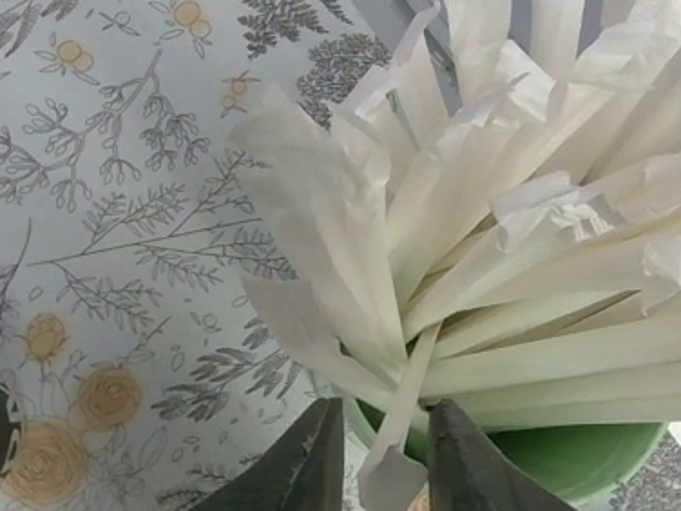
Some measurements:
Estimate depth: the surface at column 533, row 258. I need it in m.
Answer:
~0.164 m
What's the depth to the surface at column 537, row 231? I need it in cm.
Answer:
~15.4 cm
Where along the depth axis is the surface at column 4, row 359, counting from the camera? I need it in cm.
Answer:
~35.7 cm
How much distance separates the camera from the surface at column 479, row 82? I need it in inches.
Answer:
~6.5 in
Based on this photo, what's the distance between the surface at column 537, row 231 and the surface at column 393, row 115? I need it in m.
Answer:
~0.038 m
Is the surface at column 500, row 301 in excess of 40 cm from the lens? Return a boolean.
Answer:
false
